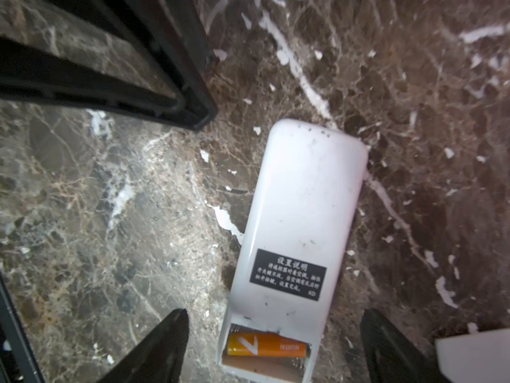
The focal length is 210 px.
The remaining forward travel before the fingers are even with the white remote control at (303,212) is 3 cm.
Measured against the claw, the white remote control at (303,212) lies right.
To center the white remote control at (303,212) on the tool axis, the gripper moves 2 cm to the right and 3 cm up.
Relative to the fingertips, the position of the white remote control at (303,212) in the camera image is higher.
